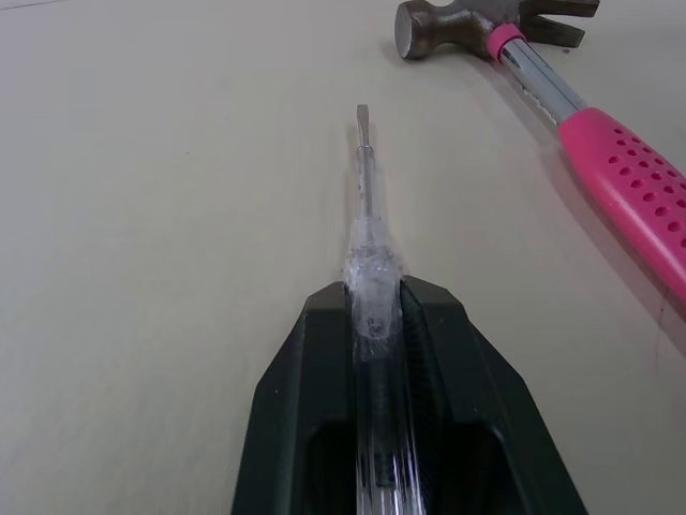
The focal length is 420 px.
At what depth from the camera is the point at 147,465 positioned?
0.084 metres

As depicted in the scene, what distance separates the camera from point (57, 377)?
9.5 cm

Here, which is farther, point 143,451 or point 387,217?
point 387,217

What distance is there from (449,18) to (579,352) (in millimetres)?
133

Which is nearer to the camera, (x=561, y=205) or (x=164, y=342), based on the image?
(x=164, y=342)

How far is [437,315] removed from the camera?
0.244 feet

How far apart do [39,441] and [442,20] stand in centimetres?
18.2

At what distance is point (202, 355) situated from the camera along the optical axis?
0.323 feet

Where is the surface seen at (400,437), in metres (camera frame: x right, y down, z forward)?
(0.011, 0.032, 0.075)

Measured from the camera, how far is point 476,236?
0.121 m

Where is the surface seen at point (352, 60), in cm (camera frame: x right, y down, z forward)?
(0.5, -8.4, 17.9)

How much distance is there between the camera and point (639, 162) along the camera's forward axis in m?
0.116

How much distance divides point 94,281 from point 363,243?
0.238ft

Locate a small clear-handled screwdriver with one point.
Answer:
[370,214]

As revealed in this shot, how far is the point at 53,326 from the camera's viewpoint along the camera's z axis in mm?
103

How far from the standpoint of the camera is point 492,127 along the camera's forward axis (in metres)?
0.154

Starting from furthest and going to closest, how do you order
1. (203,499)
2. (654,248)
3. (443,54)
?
1. (443,54)
2. (654,248)
3. (203,499)

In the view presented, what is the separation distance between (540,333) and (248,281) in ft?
0.246
